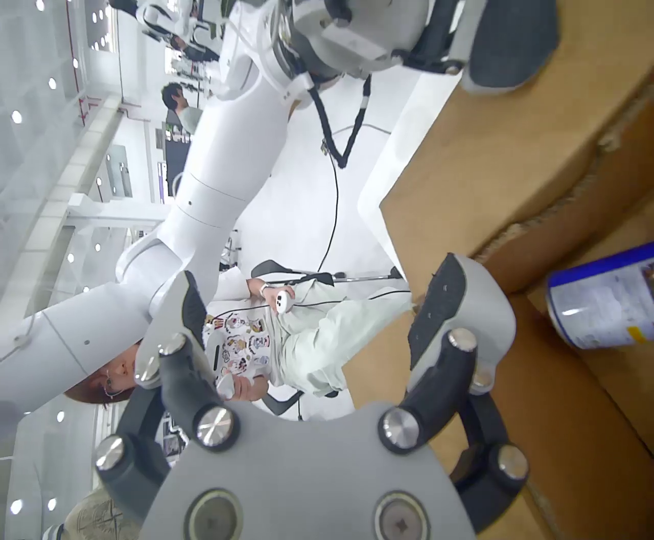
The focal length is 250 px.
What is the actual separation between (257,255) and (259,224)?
1.286ft

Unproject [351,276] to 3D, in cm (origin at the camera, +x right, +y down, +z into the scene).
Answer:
(20.1, 10.6, 142.4)

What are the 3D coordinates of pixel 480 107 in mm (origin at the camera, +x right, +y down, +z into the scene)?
(108, -99, 151)

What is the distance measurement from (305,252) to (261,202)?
1343 mm

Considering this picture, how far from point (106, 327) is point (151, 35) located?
9.627 feet

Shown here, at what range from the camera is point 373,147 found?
4.280 ft

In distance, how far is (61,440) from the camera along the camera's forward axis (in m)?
3.167

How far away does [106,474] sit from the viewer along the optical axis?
0.175 feet

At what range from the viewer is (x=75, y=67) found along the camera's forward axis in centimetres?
458.4

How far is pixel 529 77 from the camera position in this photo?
0.391 ft

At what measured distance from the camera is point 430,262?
0.182m

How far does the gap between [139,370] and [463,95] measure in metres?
0.237

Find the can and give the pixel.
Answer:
[604, 300]

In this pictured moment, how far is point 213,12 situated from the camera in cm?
113.5

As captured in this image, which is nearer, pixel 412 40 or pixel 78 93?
pixel 412 40

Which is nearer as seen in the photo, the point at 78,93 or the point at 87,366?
the point at 87,366

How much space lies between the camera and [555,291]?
0.592 feet

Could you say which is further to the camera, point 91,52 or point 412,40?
point 91,52
